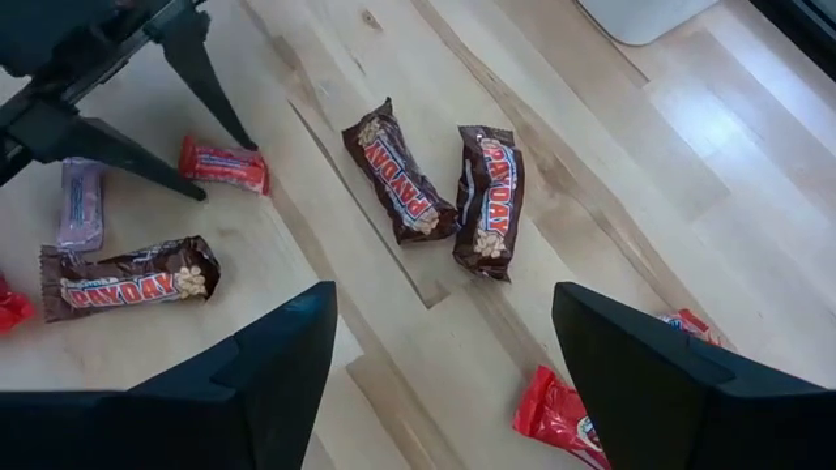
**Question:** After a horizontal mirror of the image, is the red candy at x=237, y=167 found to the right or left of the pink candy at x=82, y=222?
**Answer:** left

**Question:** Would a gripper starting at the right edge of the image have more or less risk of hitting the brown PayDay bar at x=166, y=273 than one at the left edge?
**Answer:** less

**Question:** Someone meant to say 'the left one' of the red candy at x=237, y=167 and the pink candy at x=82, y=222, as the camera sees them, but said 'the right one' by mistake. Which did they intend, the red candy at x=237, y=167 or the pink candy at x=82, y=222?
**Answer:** the pink candy

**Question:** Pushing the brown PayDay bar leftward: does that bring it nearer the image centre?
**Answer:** no

